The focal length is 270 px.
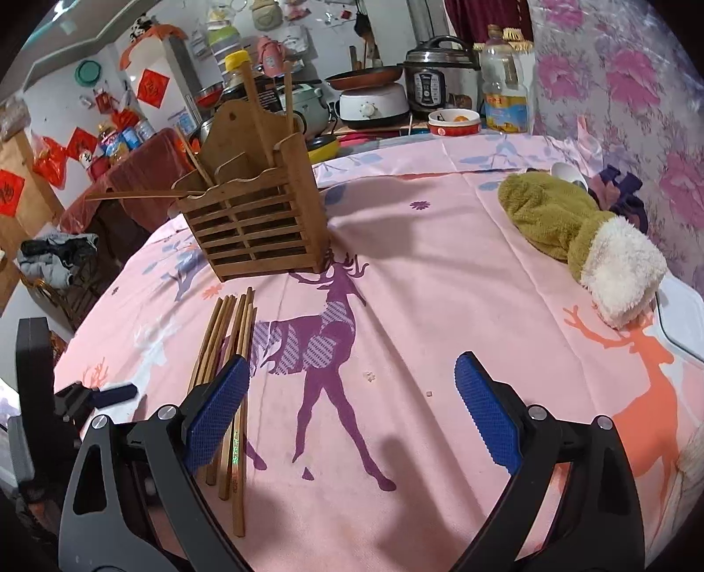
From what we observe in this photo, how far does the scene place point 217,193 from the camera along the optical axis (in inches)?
9.28

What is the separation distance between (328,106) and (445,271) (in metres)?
0.82

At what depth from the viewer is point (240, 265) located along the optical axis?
0.29 meters

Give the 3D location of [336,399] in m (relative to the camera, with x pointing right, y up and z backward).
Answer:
(-0.011, -0.080, -0.171)

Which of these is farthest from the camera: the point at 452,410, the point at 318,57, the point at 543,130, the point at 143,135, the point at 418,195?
the point at 318,57

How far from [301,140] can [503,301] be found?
239 mm

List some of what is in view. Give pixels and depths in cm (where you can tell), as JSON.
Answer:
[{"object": "chopsticks", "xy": [229, 352]}, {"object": "mitten", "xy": [581, 238], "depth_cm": 16.4}, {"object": "rack", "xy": [260, 220], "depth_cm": 25.1}]

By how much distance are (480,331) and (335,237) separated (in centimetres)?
19.8

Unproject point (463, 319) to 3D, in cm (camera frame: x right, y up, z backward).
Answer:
(8.4, -2.9, -19.2)

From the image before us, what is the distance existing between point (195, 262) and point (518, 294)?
1.357 feet

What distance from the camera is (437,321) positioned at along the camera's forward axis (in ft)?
0.65

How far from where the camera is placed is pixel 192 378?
0.674 feet

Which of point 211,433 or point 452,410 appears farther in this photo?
point 452,410

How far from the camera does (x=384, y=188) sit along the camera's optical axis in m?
0.38

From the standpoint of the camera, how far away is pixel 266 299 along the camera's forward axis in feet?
0.87

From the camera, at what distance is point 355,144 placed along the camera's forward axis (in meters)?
0.68

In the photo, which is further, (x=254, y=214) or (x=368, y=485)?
(x=254, y=214)

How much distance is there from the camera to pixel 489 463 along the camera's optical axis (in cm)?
11.3
